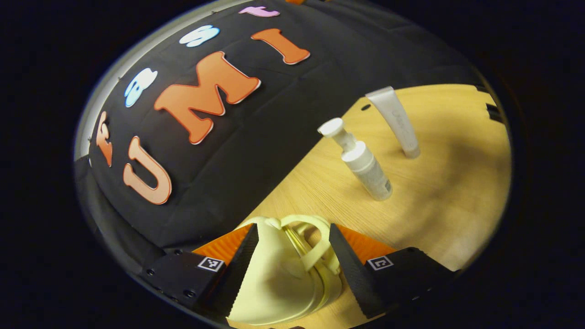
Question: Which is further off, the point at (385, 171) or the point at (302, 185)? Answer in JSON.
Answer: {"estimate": "point at (302, 185)"}

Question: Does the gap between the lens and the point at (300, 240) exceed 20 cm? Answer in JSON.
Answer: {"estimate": true}

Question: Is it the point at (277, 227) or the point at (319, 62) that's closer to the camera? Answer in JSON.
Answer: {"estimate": "point at (277, 227)"}

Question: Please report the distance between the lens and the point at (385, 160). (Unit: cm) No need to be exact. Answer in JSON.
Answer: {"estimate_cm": 32}

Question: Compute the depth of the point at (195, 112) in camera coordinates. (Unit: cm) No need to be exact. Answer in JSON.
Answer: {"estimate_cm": 48}

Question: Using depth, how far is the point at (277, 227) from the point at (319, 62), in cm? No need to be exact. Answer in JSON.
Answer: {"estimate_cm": 88}

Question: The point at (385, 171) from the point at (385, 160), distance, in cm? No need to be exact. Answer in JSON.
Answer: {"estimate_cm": 4}

